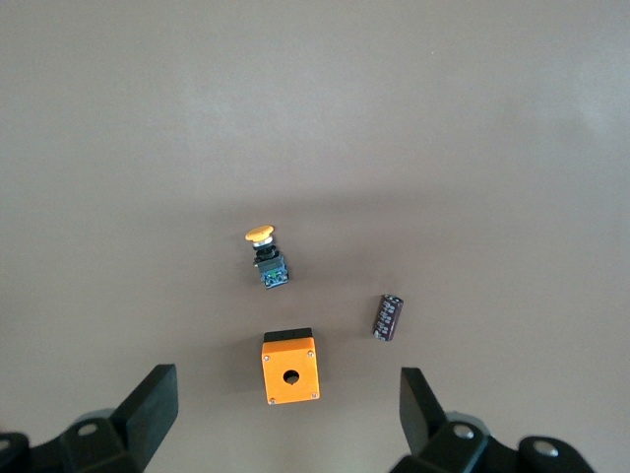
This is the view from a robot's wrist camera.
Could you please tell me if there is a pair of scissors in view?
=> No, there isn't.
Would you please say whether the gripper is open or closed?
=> The gripper is open, with its two black fingers spread apart.
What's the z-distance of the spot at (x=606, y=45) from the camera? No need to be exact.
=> That's 51 centimeters.
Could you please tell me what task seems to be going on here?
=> The robot seems to be getting ready to pick up or assemble small parts lying on a plain surface.
